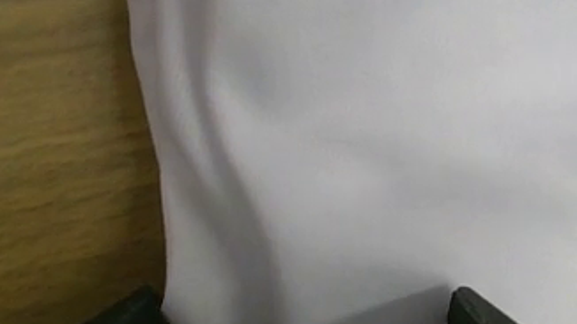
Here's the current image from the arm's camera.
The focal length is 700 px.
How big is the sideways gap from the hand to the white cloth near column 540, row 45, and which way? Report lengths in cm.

5.2 cm right to line up with the white cloth near column 540, row 45.

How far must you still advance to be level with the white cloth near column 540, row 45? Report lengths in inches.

About 1.7 in, forward only.

